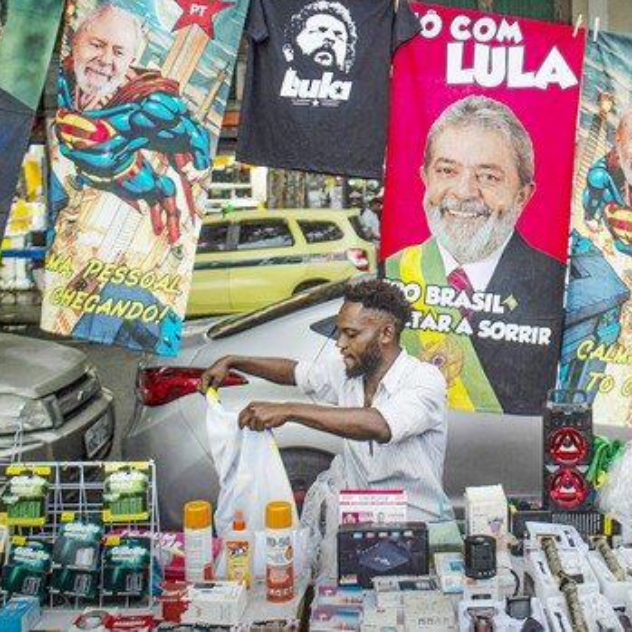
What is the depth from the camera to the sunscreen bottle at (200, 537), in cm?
345.5
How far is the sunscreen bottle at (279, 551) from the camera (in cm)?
339.6
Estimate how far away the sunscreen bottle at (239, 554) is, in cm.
344.3
